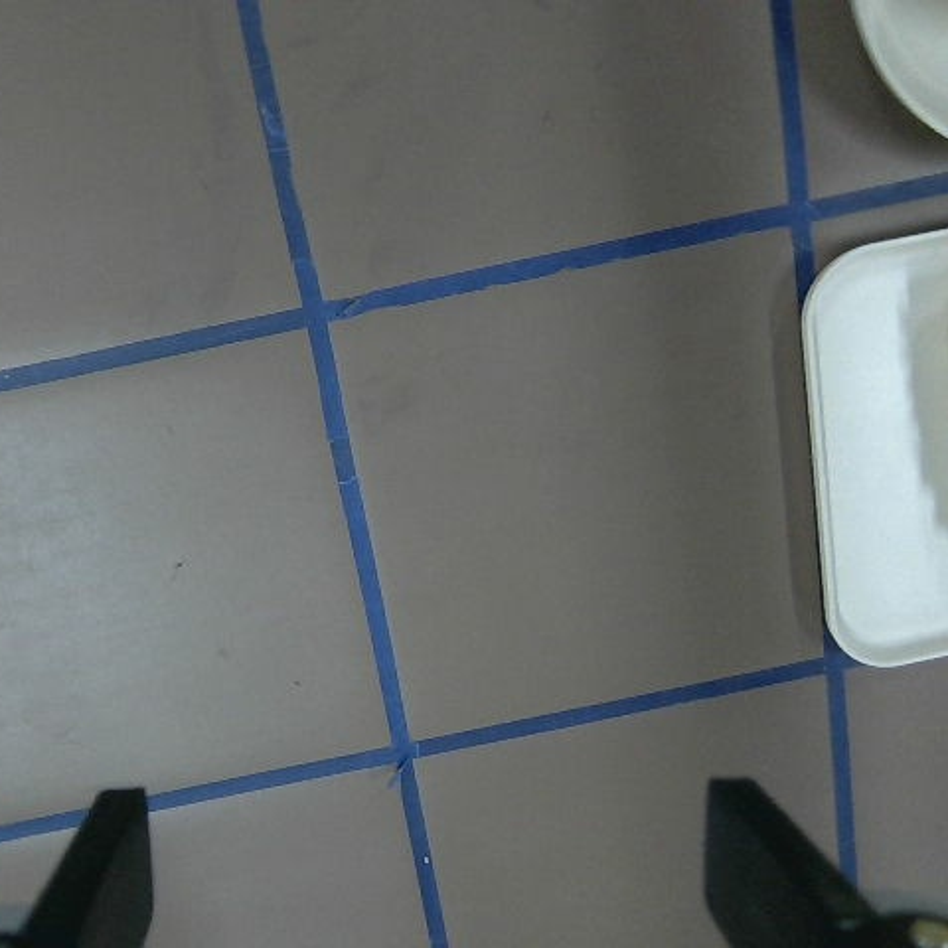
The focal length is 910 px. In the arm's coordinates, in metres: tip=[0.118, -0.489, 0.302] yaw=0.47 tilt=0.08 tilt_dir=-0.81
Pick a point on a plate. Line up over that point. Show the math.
Plate: at (899, 544)
Where the gripper would land: (365, 484)
Gap right in the picture ≈ 0.283 m
Gap up in the picture ≈ -0.038 m
Picture right, in the arm's axes = (cos(yaw), sin(yaw)) = (cos(0.47), sin(0.47)) = (0.892, 0.453)
Picture up, in the arm's axes = (-sin(yaw), cos(yaw)) = (-0.453, 0.892)
Move = gap right * picture right + gap up * picture up = 0.283 * (0.892, 0.453) + (-0.038) * (-0.453, 0.892) = (0.270, 0.094) m
Target = tip + move = (0.118, -0.489) + (0.270, 0.094) = (0.388, -0.395) m
Length of the move = sqrt(0.270^2 + 0.094^2) = 0.286 m
Lined up to begin with (within 0.02 m)? 0.286 >= 0.02, so no
